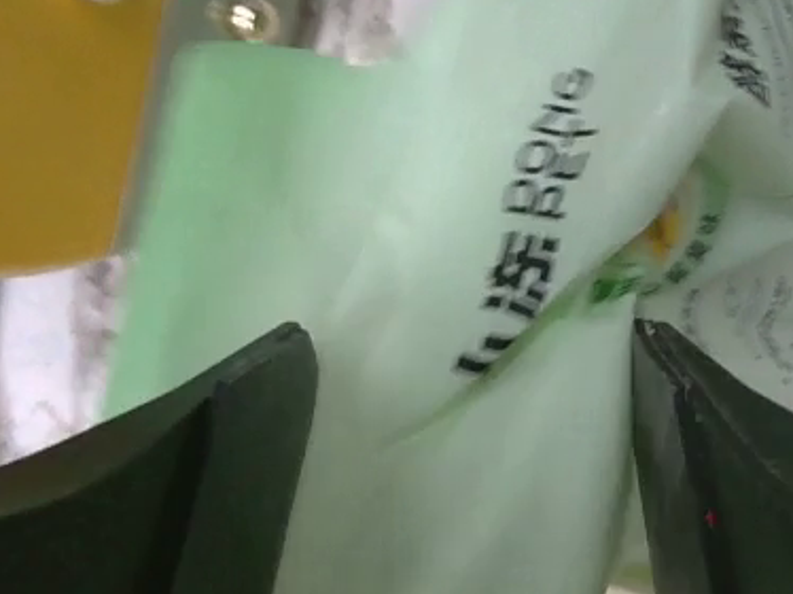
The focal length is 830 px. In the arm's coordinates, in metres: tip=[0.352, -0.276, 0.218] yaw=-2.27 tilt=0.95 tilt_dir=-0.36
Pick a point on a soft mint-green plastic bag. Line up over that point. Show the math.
Soft mint-green plastic bag: pixel (696, 41)
Spot straight below the gripper: (468, 341)
Error right in the picture ≈ 0.039 m
Error up in the picture ≈ 0.052 m
Picture right, in the arm's axes = (cos(yaw), sin(yaw)) = (cos(-2.27), sin(-2.27)) = (-0.644, -0.765)
Picture up, in the arm's axes = (-sin(yaw), cos(yaw)) = (0.765, -0.644)
Move = error right * picture right + error up * picture up = 0.039 * (-0.644, -0.765) + 0.052 * (0.765, -0.644) = (0.015, -0.063) m
Goal = tip + move = (0.352, -0.276) + (0.015, -0.063) = (0.367, -0.339) m
Distance to move = sqrt(0.015^2 + (-0.063)^2) = 0.065 m
Already lined up (within 0.02 m)? 0.065 >= 0.02, so no
